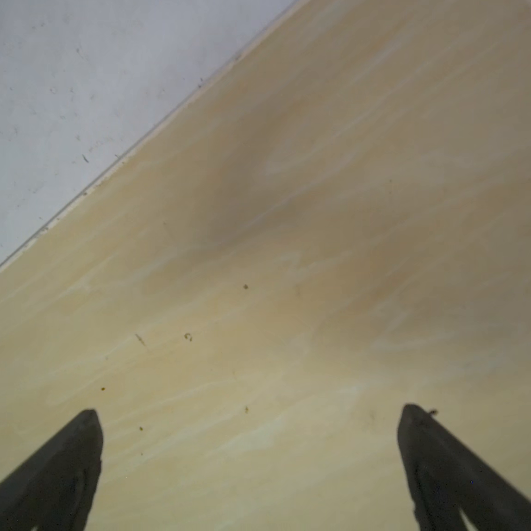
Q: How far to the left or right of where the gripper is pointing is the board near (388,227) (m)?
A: Should be 0.058 m right.
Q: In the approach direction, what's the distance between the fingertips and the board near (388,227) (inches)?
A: About 2.2 in.
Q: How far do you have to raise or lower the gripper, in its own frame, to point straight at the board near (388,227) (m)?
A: It's 0.037 m up.
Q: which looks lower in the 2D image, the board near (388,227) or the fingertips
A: In the 2D image, the fingertips appear lower than the board near (388,227).
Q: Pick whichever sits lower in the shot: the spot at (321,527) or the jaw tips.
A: In the shot, the spot at (321,527) appears lower than the jaw tips.
